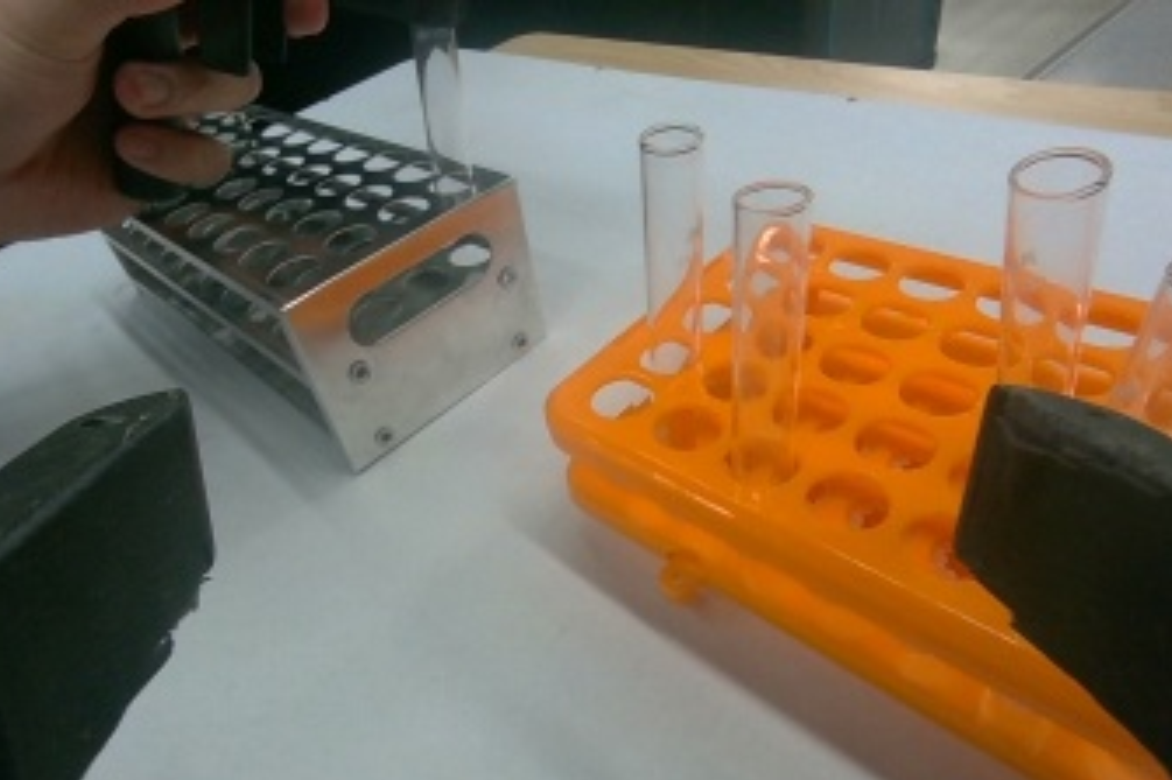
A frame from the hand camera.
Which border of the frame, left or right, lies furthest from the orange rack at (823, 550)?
left
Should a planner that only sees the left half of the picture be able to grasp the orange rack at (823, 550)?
no
